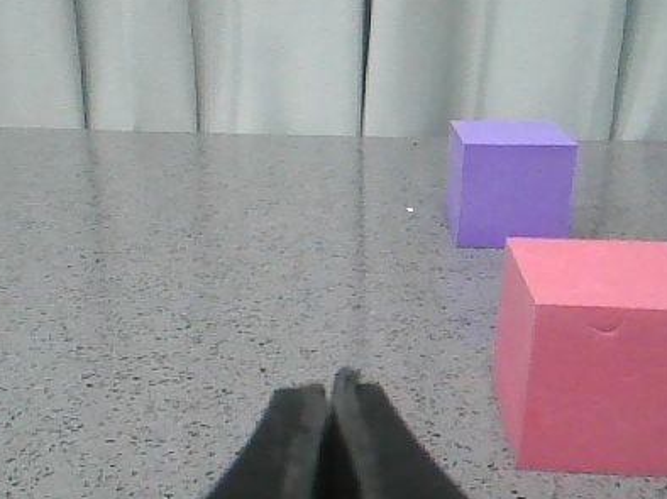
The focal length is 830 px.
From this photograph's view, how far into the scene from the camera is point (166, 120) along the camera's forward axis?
2.383 ft

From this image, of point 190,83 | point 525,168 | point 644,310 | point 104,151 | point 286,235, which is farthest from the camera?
point 190,83

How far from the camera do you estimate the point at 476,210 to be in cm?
45.8

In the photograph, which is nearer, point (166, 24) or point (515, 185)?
point (515, 185)

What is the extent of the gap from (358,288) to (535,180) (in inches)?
4.68

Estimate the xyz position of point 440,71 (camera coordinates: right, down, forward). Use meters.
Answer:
(0.093, -0.154, 0.719)

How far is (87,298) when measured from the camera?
39.7cm

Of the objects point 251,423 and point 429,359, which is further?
point 429,359

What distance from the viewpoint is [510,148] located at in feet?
1.461

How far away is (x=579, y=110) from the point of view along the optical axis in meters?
0.702

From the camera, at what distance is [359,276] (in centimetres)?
42.8

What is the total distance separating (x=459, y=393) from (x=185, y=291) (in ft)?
0.506

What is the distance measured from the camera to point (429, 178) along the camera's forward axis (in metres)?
0.603

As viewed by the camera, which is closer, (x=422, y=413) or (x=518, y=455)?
(x=518, y=455)

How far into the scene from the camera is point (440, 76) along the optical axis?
0.720m

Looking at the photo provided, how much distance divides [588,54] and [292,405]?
63.7 centimetres

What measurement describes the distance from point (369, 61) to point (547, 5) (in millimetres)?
150

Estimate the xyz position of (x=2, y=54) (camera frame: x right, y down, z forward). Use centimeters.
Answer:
(-28.0, -16.5, 70.5)

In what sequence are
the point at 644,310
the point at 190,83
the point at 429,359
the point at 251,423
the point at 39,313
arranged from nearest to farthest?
the point at 644,310
the point at 251,423
the point at 429,359
the point at 39,313
the point at 190,83

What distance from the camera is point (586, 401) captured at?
0.863ft

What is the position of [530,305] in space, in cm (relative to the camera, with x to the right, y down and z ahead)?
(6.2, 1.8, 26.1)

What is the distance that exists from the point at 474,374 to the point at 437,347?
0.086 feet

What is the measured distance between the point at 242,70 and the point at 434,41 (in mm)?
165
